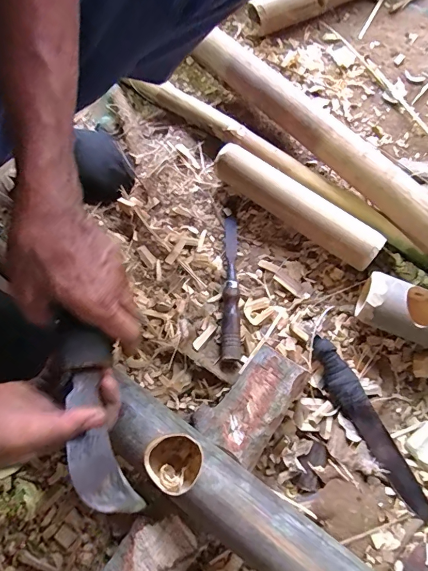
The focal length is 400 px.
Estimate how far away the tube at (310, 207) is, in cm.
57.9
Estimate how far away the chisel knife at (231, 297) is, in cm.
56.6
